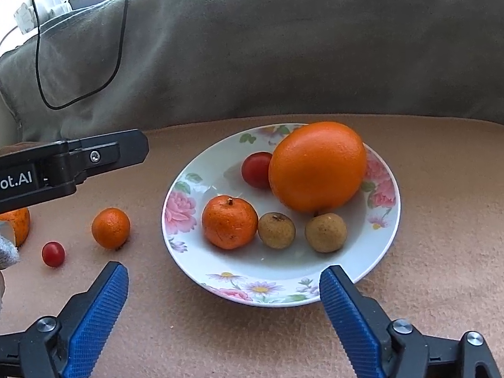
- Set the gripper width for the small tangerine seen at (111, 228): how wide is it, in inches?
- around 1.4 in
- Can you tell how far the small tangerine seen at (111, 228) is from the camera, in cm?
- around 23.0 cm
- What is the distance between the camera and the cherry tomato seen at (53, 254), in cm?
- around 24.0 cm
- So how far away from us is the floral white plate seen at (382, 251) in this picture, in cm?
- around 14.6 cm
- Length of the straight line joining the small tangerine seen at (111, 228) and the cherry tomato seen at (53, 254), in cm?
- around 7.7 cm
